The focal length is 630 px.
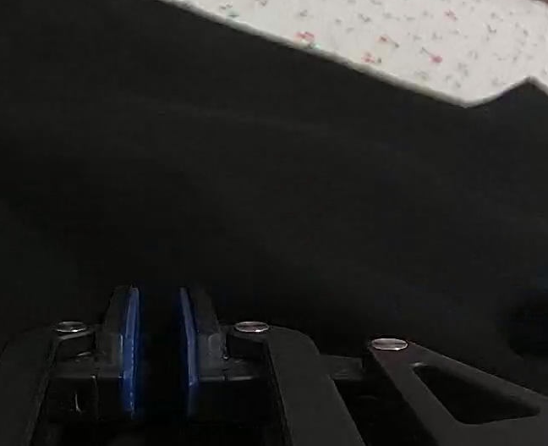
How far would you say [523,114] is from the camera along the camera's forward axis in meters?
0.351

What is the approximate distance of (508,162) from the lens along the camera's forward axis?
0.305 m

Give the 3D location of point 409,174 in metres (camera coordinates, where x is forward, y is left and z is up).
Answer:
(0.233, -0.051, 0.017)

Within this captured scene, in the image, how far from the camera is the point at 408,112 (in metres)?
0.296

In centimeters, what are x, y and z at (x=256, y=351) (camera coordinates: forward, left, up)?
(9.5, 0.2, -2.0)

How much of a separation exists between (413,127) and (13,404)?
0.811 ft

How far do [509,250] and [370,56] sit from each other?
0.653 ft

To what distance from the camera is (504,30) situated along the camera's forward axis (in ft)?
1.802

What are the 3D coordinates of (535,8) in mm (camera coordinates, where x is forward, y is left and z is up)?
(682, -324, 243)

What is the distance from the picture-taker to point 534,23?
626mm

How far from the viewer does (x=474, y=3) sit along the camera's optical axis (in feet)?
1.892

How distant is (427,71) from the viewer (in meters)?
0.398

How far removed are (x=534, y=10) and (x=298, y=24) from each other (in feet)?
1.422

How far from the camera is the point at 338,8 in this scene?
0.425 m

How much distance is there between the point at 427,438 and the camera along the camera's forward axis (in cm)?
7.1
